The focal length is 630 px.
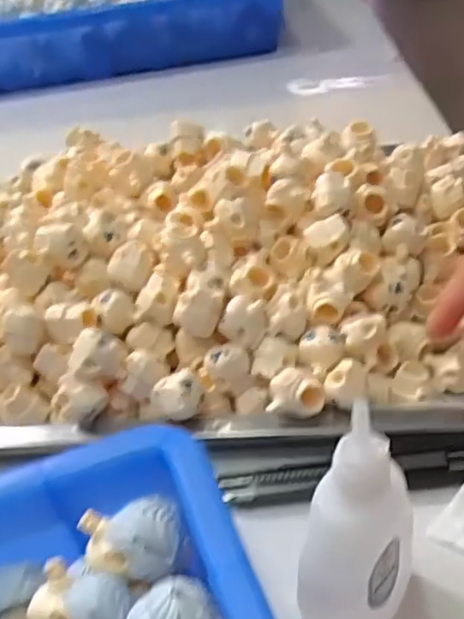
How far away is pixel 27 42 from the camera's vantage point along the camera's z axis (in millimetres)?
652

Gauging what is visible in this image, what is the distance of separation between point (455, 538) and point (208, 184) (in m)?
0.201

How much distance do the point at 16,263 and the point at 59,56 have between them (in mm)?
431

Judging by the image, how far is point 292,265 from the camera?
31.0cm

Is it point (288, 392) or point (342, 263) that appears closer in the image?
point (288, 392)

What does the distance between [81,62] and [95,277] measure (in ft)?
1.431

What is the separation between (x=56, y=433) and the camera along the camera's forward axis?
272 millimetres

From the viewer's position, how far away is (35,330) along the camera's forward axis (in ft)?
0.932

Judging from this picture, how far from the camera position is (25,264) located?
301mm

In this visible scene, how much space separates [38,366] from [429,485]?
179 millimetres

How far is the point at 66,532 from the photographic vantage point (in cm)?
20.6

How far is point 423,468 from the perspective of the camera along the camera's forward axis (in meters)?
0.247

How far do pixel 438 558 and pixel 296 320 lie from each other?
11.4 cm

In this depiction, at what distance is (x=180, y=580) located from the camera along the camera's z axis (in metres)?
0.158

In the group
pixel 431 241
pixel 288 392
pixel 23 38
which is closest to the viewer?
pixel 288 392

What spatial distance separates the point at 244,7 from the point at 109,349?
0.492m

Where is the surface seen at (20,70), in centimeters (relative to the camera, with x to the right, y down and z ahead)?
(-20.3, -22.2, 66.7)

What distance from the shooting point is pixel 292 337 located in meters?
0.279

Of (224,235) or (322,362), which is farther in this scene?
(224,235)

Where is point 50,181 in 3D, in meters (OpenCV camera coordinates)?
(-0.102, -0.068, 0.378)

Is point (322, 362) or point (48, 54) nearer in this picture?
point (322, 362)

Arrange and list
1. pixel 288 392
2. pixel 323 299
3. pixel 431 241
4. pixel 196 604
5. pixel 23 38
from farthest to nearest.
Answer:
pixel 23 38
pixel 431 241
pixel 323 299
pixel 288 392
pixel 196 604

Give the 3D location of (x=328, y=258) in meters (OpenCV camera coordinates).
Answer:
(0.046, -0.021, 0.306)
